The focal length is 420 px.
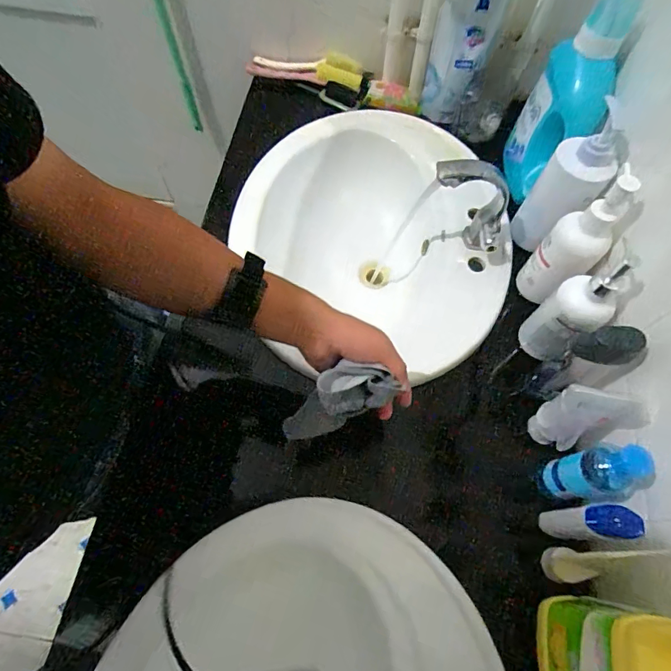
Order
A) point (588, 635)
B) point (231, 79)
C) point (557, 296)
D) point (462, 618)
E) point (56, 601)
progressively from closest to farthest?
point (588, 635), point (462, 618), point (557, 296), point (231, 79), point (56, 601)

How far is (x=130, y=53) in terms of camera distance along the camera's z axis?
3.137 ft

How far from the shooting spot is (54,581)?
112.6 cm

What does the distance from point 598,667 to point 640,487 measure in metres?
0.17

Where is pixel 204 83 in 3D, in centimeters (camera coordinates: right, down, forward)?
(-29.1, -55.9, 94.0)

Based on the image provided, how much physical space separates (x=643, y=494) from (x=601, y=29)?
59.1 centimetres

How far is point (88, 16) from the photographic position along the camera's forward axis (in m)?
0.93

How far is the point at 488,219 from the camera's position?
2.093 feet

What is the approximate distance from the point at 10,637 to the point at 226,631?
1008mm

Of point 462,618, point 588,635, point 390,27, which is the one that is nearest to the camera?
point 588,635

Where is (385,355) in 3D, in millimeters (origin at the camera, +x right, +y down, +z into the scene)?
(51, 20, 429)

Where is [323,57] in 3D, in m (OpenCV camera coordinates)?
(-0.024, -0.566, 0.864)

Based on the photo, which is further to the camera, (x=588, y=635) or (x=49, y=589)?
(x=49, y=589)

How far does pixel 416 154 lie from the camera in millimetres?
755

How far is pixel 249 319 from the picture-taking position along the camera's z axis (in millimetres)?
431

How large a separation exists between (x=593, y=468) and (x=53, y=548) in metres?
1.34

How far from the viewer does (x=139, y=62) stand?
38.03 inches

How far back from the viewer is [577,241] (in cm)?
55.2

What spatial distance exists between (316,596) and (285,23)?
3.374 feet

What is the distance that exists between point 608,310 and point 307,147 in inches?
24.18

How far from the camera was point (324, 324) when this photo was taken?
0.43 m
